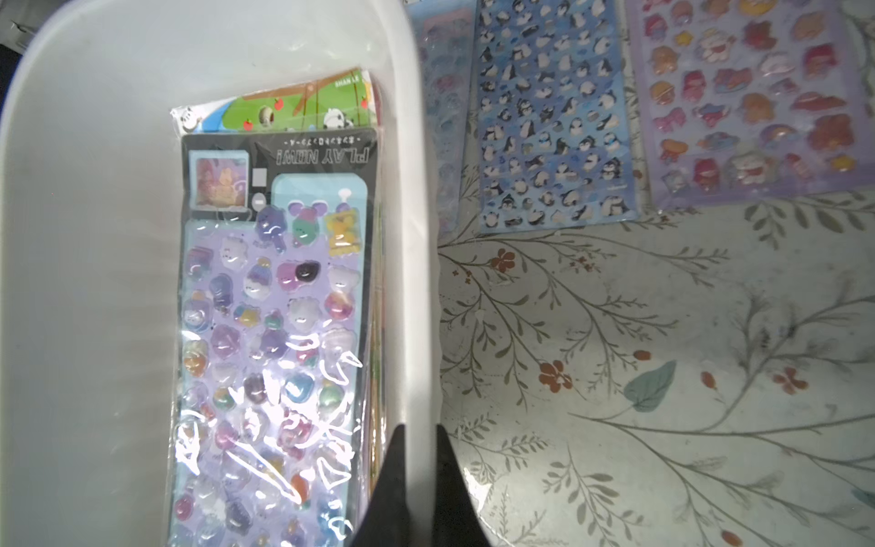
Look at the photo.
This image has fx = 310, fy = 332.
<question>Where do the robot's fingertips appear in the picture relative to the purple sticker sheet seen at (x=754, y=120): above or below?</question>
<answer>The robot's fingertips appear below the purple sticker sheet seen at (x=754, y=120) in the picture.</answer>
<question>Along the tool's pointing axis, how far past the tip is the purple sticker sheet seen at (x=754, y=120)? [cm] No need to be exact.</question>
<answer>In the pointing direction, the distance still to close between the jaws and the purple sticker sheet seen at (x=754, y=120) is 13cm.</answer>
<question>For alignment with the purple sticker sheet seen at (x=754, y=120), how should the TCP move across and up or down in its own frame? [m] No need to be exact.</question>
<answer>To line the gripper up with the purple sticker sheet seen at (x=754, y=120) in its own frame, it should move 0.19m to the right and 0.08m up.</answer>
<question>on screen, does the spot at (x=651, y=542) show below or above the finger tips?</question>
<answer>The spot at (x=651, y=542) appears below the finger tips in the photo.</answer>
